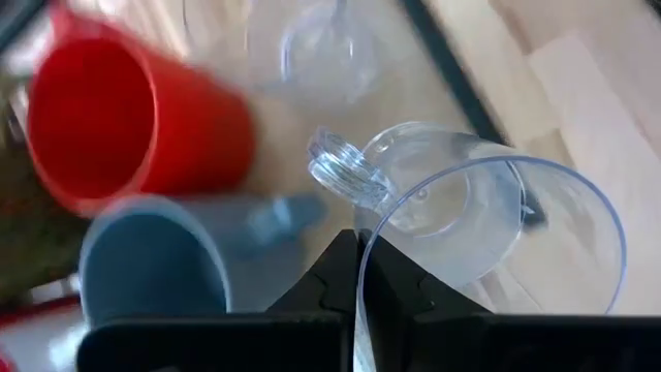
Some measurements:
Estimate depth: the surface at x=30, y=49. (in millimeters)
511
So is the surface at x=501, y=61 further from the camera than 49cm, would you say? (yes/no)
no
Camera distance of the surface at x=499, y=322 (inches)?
1.4
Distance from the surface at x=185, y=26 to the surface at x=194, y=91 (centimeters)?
31.3
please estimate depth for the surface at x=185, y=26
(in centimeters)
42.0
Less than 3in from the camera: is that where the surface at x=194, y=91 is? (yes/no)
no
